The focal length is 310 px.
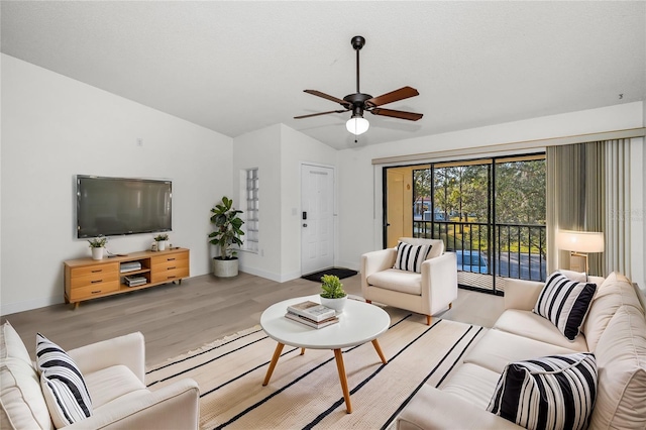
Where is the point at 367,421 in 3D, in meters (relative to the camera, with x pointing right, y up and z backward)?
(0.26, -1.20, -1.80)

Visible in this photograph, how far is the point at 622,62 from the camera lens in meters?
2.66

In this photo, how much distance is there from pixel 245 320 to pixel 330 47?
9.39 ft

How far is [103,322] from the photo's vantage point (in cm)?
334

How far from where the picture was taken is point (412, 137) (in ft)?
16.3

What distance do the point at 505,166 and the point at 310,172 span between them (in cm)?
299

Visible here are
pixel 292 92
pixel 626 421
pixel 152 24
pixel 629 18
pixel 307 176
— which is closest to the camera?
pixel 626 421

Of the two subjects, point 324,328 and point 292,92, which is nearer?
point 324,328

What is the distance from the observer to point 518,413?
1055 mm

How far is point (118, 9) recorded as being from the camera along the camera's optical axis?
264 centimetres

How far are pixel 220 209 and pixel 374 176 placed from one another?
9.01ft

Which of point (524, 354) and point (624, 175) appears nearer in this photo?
point (524, 354)

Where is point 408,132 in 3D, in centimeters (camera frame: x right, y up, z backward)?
(131, 126, -477)

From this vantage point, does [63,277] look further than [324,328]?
Yes

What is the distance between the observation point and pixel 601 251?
315cm

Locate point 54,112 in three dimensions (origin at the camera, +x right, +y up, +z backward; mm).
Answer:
(-3298, 1256, -3809)

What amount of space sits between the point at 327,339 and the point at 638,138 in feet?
12.6

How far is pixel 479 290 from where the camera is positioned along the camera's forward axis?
4.41 meters

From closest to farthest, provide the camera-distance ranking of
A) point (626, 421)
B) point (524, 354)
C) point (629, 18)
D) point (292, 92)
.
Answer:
point (626, 421)
point (524, 354)
point (629, 18)
point (292, 92)

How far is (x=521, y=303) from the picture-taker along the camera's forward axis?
2520 mm

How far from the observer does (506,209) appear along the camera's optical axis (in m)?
4.34

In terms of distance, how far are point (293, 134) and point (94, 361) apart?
4.12 m

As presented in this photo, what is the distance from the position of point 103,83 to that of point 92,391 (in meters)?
3.98
